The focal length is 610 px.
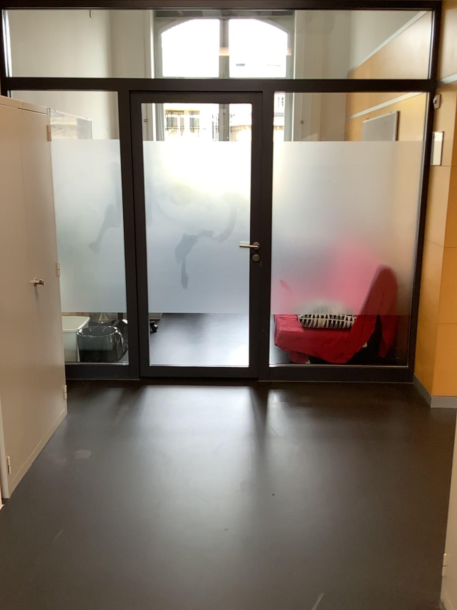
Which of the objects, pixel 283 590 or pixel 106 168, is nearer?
pixel 283 590

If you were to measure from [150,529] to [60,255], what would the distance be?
235cm

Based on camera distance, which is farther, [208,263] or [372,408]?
[208,263]

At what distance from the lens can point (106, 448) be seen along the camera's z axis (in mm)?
3505

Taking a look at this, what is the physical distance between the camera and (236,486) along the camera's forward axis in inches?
122

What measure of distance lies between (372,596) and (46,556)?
132 centimetres

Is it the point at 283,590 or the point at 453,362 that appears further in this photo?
the point at 453,362

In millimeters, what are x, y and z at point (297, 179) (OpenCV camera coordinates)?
(486, -876, 4270)

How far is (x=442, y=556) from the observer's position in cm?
219

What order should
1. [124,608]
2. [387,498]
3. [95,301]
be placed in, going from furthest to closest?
[95,301] > [387,498] > [124,608]

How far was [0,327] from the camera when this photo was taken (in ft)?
9.28

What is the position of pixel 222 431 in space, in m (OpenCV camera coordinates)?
(-0.04, 0.77, 3.74)

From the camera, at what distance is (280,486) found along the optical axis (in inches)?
122

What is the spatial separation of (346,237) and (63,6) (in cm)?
246

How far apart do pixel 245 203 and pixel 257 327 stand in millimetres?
911

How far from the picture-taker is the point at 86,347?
4753 millimetres

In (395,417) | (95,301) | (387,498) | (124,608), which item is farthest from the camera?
(95,301)

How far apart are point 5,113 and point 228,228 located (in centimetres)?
190

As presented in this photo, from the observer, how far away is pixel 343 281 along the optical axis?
4.44m

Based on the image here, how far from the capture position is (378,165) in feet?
13.9

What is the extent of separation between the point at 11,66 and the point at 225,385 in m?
2.80

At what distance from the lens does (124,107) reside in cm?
419

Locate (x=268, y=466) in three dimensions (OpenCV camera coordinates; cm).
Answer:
(22, 87, 331)
